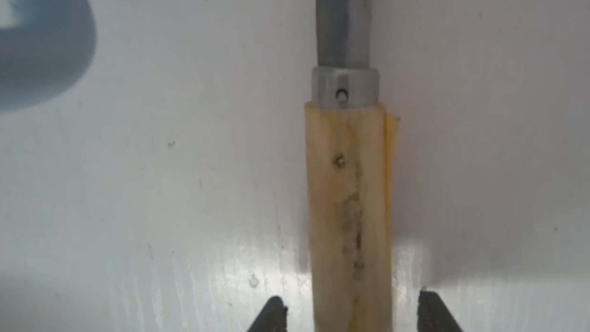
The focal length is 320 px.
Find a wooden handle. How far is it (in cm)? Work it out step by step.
Position in the image: (351, 136)
Endpoints: (311, 253), (390, 253)
Span in the image = 390 - 311 = 79 px
True span ~ 2.2 cm
Depth = focal length * true span / span in the image = 320 * 2.2 / 79 = 8.9 cm
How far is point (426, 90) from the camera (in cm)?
8.9
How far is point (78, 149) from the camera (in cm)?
10.2
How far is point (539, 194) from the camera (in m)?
0.092
